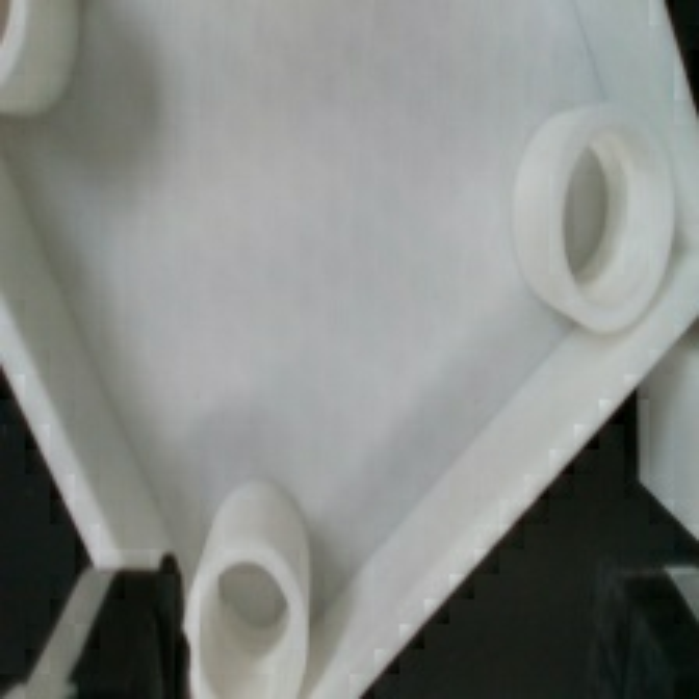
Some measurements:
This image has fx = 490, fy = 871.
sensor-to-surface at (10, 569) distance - 16 cm
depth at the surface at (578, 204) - 15 cm
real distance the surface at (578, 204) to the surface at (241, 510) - 12 cm
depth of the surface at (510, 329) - 16 cm
